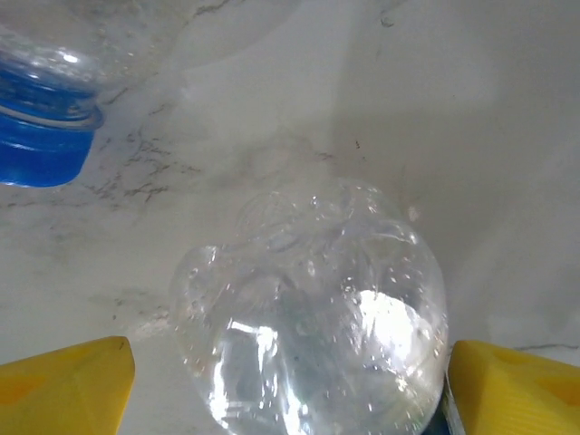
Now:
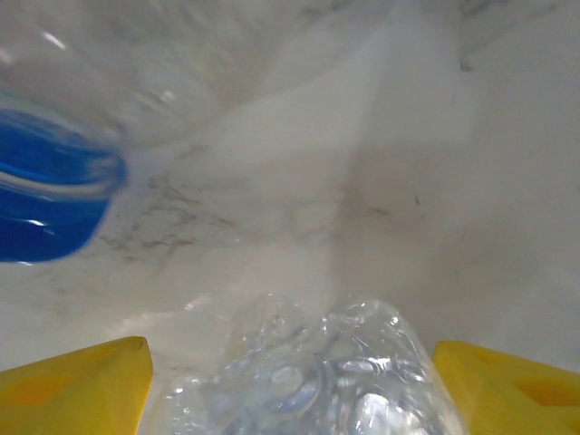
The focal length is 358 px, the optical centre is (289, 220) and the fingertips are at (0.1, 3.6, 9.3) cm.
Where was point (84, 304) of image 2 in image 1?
[78, 250]
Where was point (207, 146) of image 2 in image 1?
[174, 103]
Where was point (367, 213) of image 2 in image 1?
[315, 157]
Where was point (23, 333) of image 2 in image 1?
[28, 276]
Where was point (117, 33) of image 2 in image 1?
[93, 12]
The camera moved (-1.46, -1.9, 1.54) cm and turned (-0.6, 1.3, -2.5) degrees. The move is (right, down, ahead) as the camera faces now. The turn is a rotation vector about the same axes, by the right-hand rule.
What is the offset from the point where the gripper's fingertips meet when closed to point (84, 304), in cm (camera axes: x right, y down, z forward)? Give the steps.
Same point in image 1: (78, 250)
Lens distortion: small
With the camera's turn undone = (78, 250) rotated by (0.6, -1.3, 2.5) degrees = (66, 237)
Shift in y = 237 − 304 = -67 px
Pixels from centre = 237 − 220 = 17 px
Depth = (focal length × move down − pixels from centre × move ahead) ÷ shift = (358 × (-1.9) − 17 × 1.54) ÷ (-67) = (-680.2 − 26.18) ÷ (-67) = -706.38 ÷ (-67) = 10.5 cm
Right of the camera = (x − centre x) × depth ÷ focal length = (84 − 289) × 10.5 ÷ 358 = -6.0 cm
Down from the camera = (y − centre y) × depth ÷ focal length = (304 − 220) × 10.5 ÷ 358 = 2.5 cm
Offset = (right, down, depth) − fingertips = (-6.0, 2.5, 10.5) − (0.1, 3.6, 9.3) = (-6.1, -1.1, 1.2) cm
Between the fingers? no
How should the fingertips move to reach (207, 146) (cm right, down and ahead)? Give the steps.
Same point in image 1: (174, 103)
Lens distortion: small
With the camera's turn undone = (174, 103) rotated by (0.6, -1.3, 2.5) degrees = (170, 93)
Shift in y = 93 − 146 = -53 px
Pixels from centre = 93 − 220 = -127 px
Depth = (focal length × move down − pixels from centre × move ahead) ÷ shift = (358 × (-1.9) − (-127) × 1.54) ÷ (-53) = (-680.2 − (-195.58)) ÷ (-53) = -484.62 ÷ (-53) = 9.1 cm
Right of the camera = (x − centre x) × depth ÷ focal length = (207 − 289) × 9.1 ÷ 358 = -2.1 cm
Down from the camera = (y − centre y) × depth ÷ focal length = (146 − 220) × 9.1 ÷ 358 = -1.9 cm
Offset = (right, down, depth) − fingertips = (-2.1, -1.9, 9.1) − (0.1, 3.6, 9.3) = (-2.2, -5.5, -0.2) cm
Between the fingers? no
